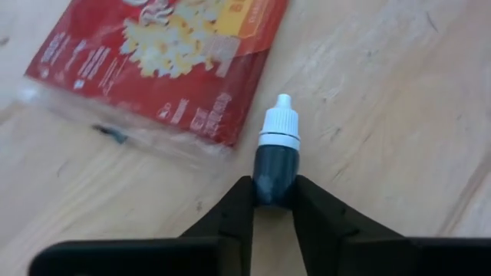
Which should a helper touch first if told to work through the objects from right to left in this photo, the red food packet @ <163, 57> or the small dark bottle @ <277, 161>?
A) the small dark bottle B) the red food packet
A
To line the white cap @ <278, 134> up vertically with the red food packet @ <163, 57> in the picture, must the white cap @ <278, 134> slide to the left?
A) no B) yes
B
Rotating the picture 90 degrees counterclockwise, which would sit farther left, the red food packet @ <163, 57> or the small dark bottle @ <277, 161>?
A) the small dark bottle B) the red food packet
B
